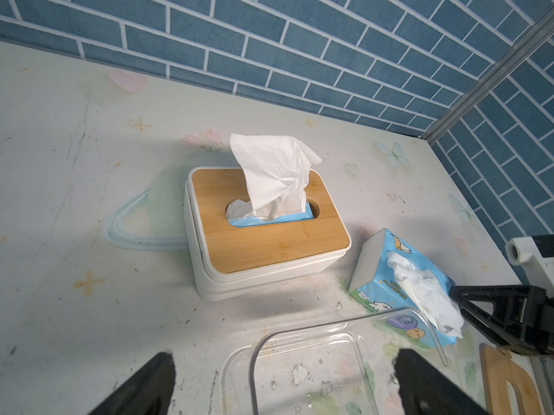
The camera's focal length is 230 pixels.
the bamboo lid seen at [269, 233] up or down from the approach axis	down
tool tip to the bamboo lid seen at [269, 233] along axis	5.9 inches
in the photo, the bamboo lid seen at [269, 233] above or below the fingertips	above
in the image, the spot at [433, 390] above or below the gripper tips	below
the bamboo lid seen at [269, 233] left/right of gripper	left
